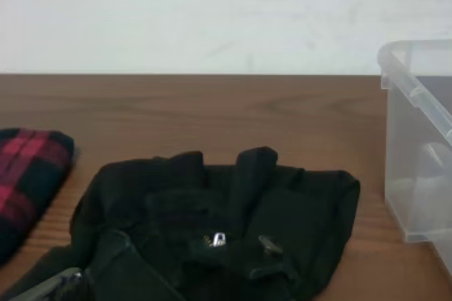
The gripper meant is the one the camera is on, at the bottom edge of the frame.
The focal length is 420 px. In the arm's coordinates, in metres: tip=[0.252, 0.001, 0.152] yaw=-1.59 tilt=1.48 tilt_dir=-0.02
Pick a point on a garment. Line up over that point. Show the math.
Garment: pixel (195, 296)
Where the gripper would land: below the picture
Offset right in the picture ≈ -0.042 m
Offset up in the picture ≈ 0.073 m
Picture right, in the arm's axes = (cos(yaw), sin(yaw)) = (cos(-1.59), sin(-1.59)) = (-0.019, -1.000)
Picture up, in the arm's axes = (-sin(yaw), cos(yaw)) = (1.000, -0.019)
Move = offset right × picture right + offset up × picture up = -0.042 × (-0.019, -1.000) + 0.073 × (1.000, -0.019) = (0.074, 0.041) m
New position = tip + move = (0.252, 0.001) + (0.074, 0.041) = (0.326, 0.042) m
Distance to move = √(0.074² + 0.041²) = 0.085 m
Lined up already (within 0.02 m)? 0.085 ≥ 0.02, so no
